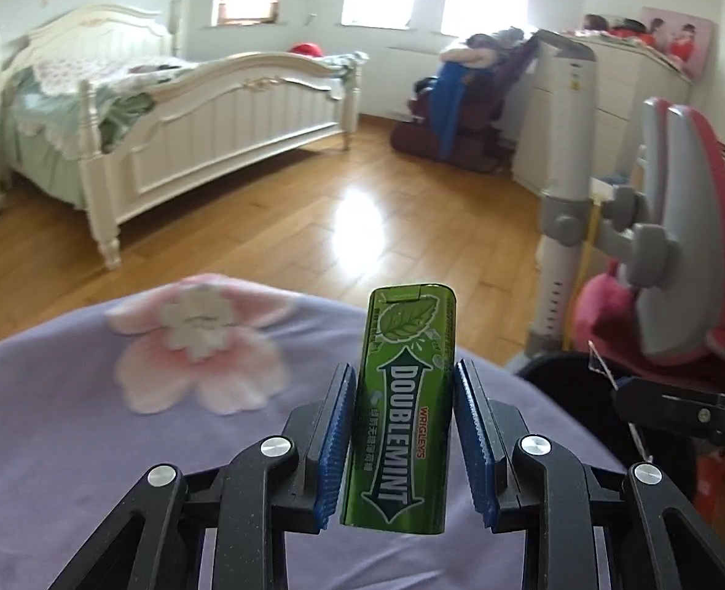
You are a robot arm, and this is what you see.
I'd like the distance from the camera to the point at (596, 366).
A) 10 inches B) 16 inches C) 3 inches D) 6 inches
B
what depth is the white bed at (199, 120) at
A) 36 inches B) 54 inches
B
Okay, how far behind the green Doublemint gum pack at (405, 410) does the point at (649, 104) sit?
A) 14 inches B) 7 inches
A
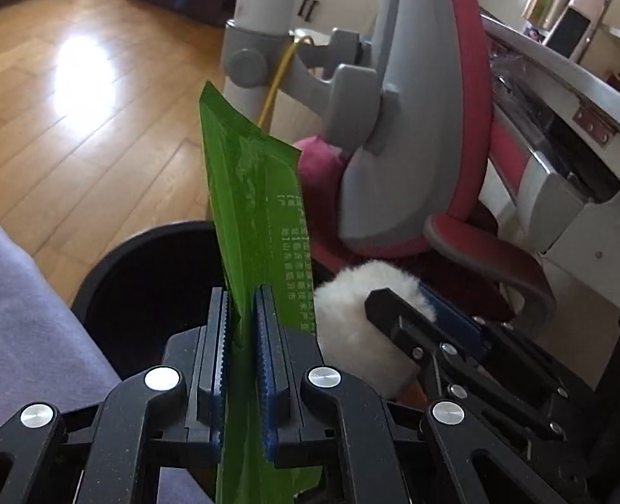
I'd like the distance from the camera to the point at (51, 58).
A) 45 inches B) 65 inches
A
what depth is the green wrapper at (257, 216) at
A) 3 inches B) 5 inches
B
Okay, how far behind the point at (264, 168) does the point at (145, 215) sit?
A) 16 inches B) 30 inches
B
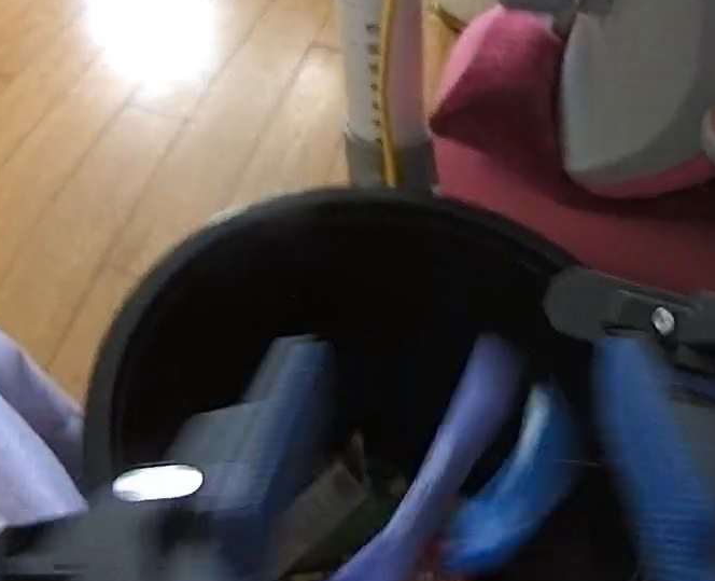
I'd like the distance from the camera to the point at (270, 319).
A) 15 inches B) 1 inch C) 7 inches D) 3 inches
A
what depth is the point at (310, 433) at
A) 4 inches B) 8 inches
A
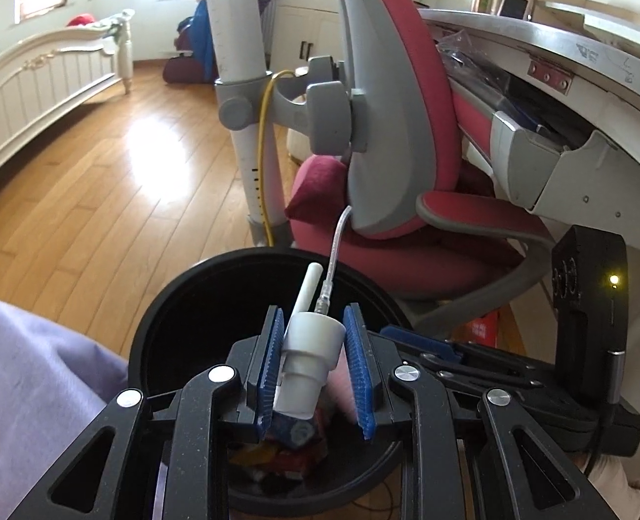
I'd like the distance from the camera to the point at (60, 216).
A) 50 inches B) 75 inches C) 112 inches D) 34 inches
D
what depth is the point at (81, 253) at
A) 31 inches B) 67 inches
A
